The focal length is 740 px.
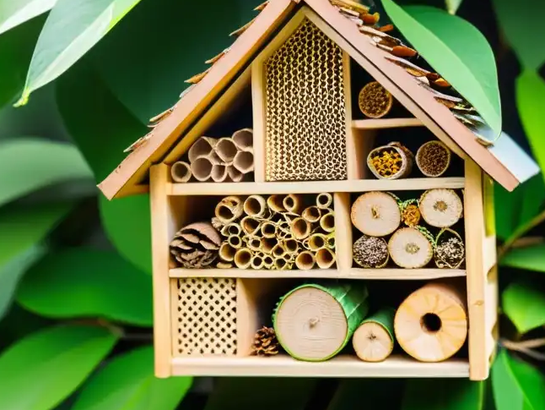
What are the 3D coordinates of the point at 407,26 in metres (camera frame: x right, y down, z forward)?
(0.13, -0.17, 0.69)

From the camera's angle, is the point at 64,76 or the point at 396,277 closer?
the point at 396,277

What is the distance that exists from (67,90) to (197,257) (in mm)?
334

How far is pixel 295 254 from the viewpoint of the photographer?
28.5 inches

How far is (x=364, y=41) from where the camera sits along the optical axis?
2.16 feet

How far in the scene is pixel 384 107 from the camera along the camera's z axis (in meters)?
0.70

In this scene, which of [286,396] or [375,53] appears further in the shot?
[286,396]

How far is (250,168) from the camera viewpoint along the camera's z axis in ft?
2.42

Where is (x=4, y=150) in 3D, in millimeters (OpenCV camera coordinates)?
(-393, -81, 1124)

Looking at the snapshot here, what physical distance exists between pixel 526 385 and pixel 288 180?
0.37 metres

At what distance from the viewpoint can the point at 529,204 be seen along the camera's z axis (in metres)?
0.92

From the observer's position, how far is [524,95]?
2.90 ft

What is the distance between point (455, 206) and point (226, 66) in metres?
0.25

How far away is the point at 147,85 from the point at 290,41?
217 millimetres

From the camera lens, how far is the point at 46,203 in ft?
3.53

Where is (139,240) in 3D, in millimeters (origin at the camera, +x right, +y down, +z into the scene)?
(-174, 47, 993)

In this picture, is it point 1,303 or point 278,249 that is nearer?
point 278,249

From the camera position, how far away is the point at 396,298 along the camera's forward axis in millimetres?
893

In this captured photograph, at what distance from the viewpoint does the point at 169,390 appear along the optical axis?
901 mm

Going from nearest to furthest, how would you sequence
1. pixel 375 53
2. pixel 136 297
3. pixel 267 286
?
pixel 375 53 → pixel 267 286 → pixel 136 297

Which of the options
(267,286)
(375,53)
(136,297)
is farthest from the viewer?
(136,297)

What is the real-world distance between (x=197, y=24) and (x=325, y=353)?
0.42m

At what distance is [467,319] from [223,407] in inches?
14.1
